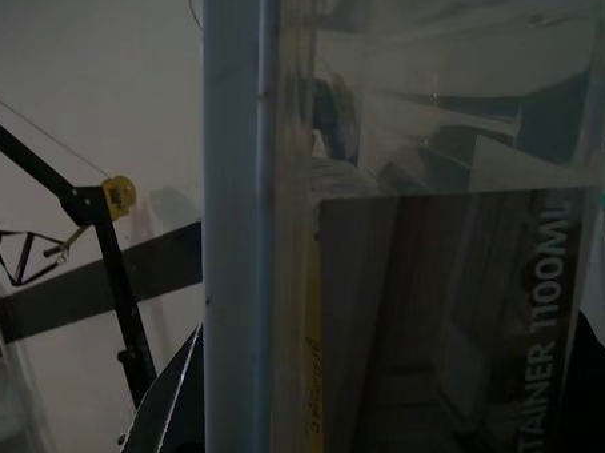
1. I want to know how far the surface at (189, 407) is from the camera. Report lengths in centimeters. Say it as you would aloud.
Seven centimetres
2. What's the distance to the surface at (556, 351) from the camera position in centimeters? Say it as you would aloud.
Seven centimetres
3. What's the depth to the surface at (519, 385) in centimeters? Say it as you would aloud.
Seven centimetres
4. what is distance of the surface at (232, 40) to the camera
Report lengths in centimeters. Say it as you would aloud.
Six centimetres
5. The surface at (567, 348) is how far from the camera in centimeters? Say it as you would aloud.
Seven centimetres
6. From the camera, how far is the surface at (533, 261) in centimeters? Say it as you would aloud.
Six centimetres
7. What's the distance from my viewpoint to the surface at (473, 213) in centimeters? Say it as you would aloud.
Seven centimetres
